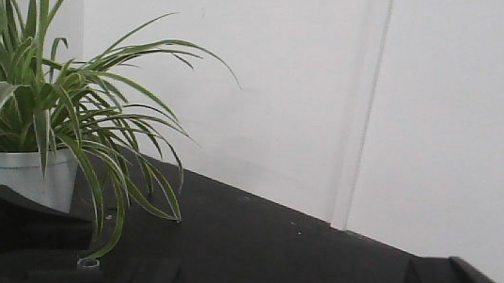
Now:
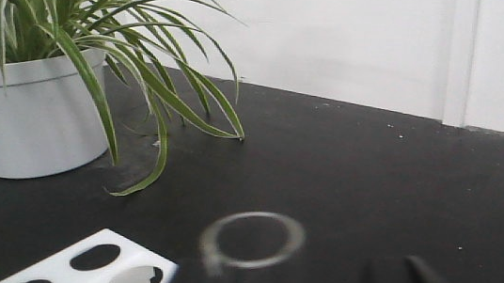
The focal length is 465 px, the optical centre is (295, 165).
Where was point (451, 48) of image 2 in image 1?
[341, 174]
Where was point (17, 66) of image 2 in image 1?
[22, 155]
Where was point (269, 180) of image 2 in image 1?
[199, 258]
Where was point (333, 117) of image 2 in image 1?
[251, 210]
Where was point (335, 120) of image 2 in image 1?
[252, 213]
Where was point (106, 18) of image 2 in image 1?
[94, 123]
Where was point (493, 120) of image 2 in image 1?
[364, 229]
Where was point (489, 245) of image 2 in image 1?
out of view
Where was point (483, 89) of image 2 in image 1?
[359, 206]
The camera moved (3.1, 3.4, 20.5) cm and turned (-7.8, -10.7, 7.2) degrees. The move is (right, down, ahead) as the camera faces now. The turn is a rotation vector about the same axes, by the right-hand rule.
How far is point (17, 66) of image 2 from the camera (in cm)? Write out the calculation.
In image 1: (22, 155)
Lens distortion: small
Without the rotation = (22, 155) rotated by (7.8, 10.7, -7.2) degrees = (124, 121)
Disparity in x = 124 − 17 = 107 px
Pixels from centre = 124 − 295 = -171 px
Depth = (focal length × move right − pixels from centre × move ahead) ÷ disparity = (465 × 3.1 − (-171) × 20.5) ÷ 107 = (1441.5 − (-3505.5)) ÷ 107 = 4947 ÷ 107 = 46.2 cm
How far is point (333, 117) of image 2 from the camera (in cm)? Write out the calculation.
In image 1: (251, 210)
Lens distortion: small
Without the rotation = (251, 210) rotated by (7.8, 10.7, -7.2) degrees = (340, 146)
Disparity in y = 146 − 117 = 29 px
Pixels from centre = 146 − 165 = -19 px
Depth = (focal length × move down − pixels from centre × move ahead) ÷ disparity = (465 × 3.4 − (-19) × 20.5) ÷ 29 = (1581 − (-389.5)) ÷ 29 = 1970.5 ÷ 29 = 67.9 cm
